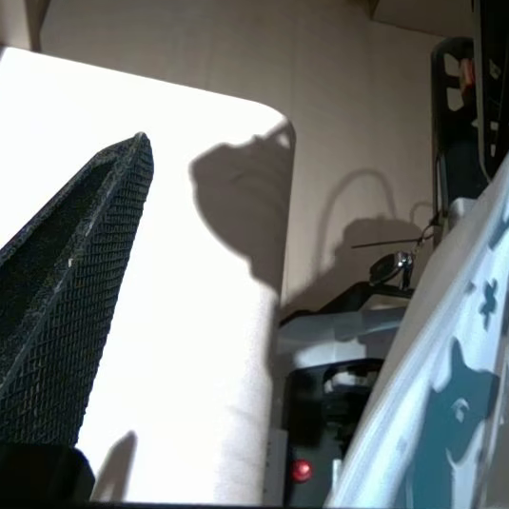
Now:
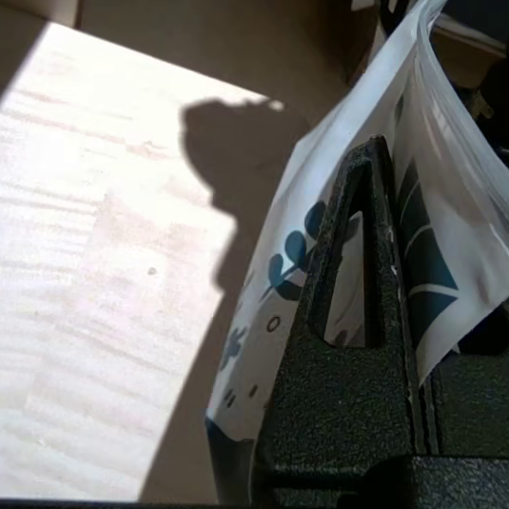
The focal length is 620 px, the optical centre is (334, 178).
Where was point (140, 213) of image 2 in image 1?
hidden
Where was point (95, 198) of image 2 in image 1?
hidden
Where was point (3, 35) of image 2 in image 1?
out of view
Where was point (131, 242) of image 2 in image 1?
hidden
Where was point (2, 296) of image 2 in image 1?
out of view
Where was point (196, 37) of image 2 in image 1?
out of view
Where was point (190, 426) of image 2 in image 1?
hidden
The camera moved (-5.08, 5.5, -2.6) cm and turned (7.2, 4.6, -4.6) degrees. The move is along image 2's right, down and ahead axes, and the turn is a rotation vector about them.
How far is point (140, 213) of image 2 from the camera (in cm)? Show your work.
Same point in image 1: hidden, so can't triangulate
Depth by eye: about 37.0 cm
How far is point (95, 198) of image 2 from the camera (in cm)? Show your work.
Same point in image 1: hidden, so can't triangulate
Depth by eye: about 36.5 cm
